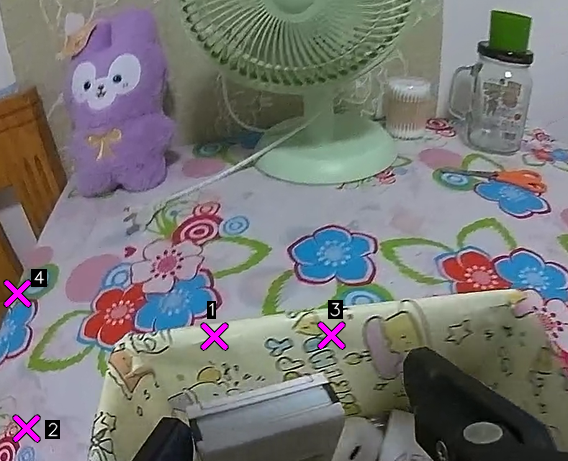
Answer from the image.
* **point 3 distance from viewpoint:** 19.1 cm
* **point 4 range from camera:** 39.0 cm
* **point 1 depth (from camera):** 18.8 cm
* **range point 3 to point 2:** 23.8 cm
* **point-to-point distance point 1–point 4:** 31.6 cm
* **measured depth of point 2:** 25.8 cm
